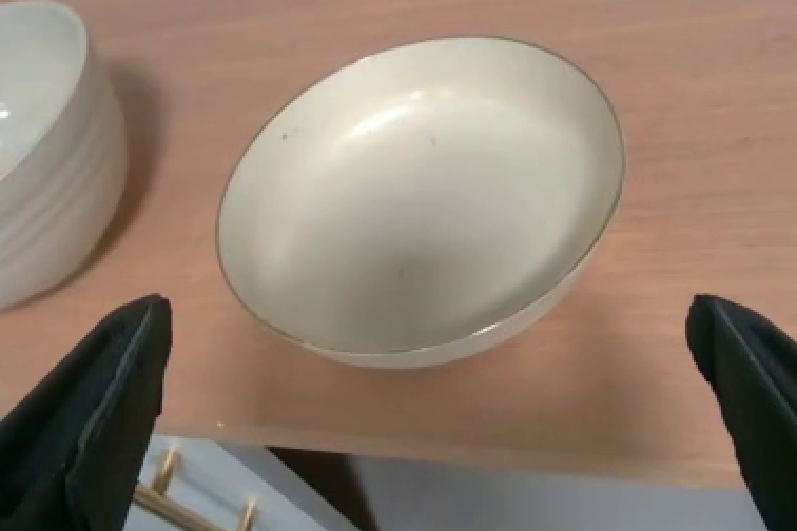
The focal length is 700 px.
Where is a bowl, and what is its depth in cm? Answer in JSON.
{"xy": [420, 201], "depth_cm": 28.1}
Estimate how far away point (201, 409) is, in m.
0.25
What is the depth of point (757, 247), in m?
0.23
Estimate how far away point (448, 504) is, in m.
0.60
